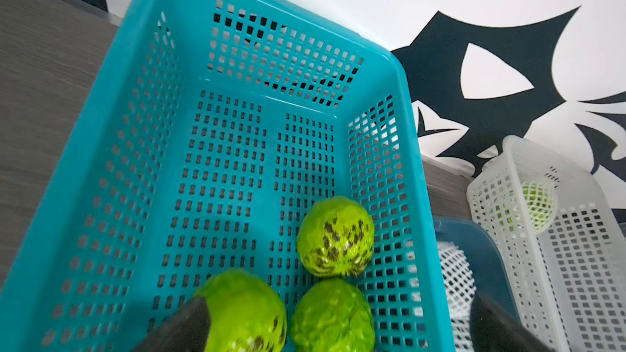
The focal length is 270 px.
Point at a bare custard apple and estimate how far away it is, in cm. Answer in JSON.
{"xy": [336, 236], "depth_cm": 23.2}
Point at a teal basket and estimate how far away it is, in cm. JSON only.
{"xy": [245, 114], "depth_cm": 31.4}
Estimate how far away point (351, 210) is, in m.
0.25
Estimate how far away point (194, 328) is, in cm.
8.8
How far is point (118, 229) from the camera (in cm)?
18.1
